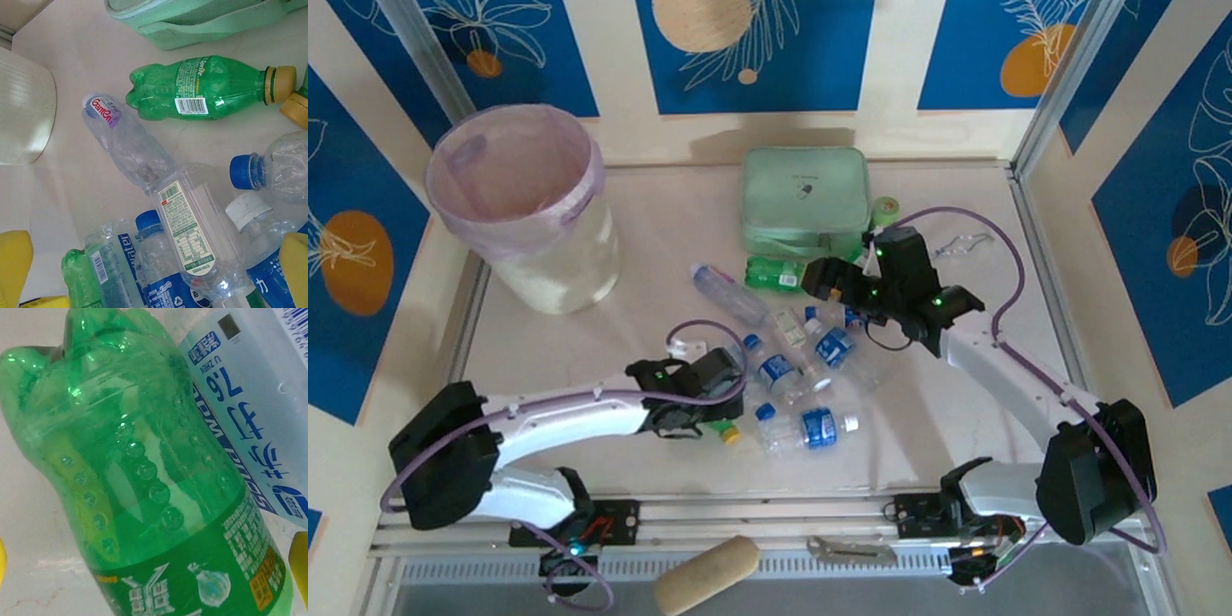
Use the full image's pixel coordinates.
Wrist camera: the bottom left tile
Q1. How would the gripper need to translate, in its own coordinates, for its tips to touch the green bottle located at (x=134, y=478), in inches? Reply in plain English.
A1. The move is 0.1 inches to the left, 1.2 inches up and 0.2 inches back.

